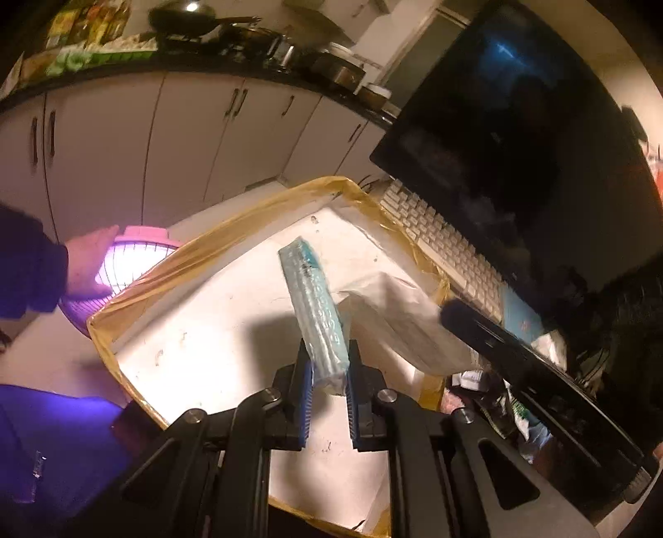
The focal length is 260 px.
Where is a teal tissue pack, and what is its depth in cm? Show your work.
Location: (317, 315)
Opposite edges: (298, 323), (338, 312)
Span in the image = √((338 − 298)² + (323 − 312)²) = 41 px
Physical span ≈ 1.9 cm
Depth = focal length × physical span ÷ span in the image = 260 × 1.9 ÷ 41 = 12.0 cm
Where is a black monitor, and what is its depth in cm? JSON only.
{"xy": [518, 145], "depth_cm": 28.2}
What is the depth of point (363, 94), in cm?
143.2
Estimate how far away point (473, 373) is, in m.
0.23
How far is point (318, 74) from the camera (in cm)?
125.3
